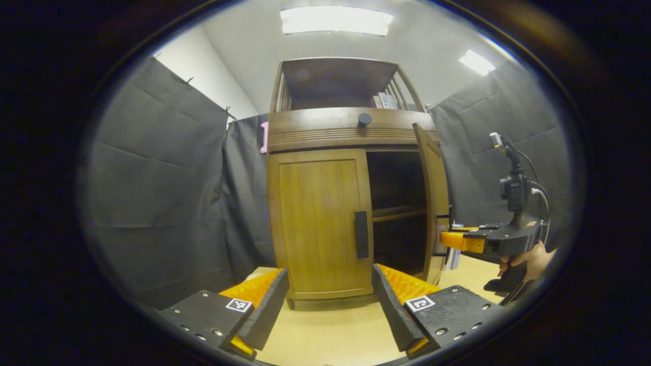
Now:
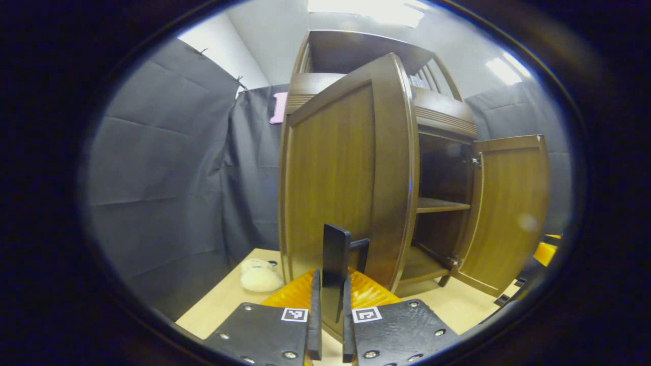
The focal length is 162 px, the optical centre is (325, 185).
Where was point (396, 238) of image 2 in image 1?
moved
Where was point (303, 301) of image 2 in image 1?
on the gripper
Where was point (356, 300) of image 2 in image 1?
on the gripper
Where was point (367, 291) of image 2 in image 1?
on the gripper
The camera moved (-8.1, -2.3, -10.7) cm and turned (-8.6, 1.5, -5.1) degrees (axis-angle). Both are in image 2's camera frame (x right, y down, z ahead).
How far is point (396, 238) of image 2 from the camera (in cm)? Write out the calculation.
Match in image 1: it moved, so can't triangulate
Depth by eye ≈ 11.5 cm
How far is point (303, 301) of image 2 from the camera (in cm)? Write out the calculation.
Match in image 1: it moves with the camera, so can't triangulate
Depth by eye ≈ 7.3 cm
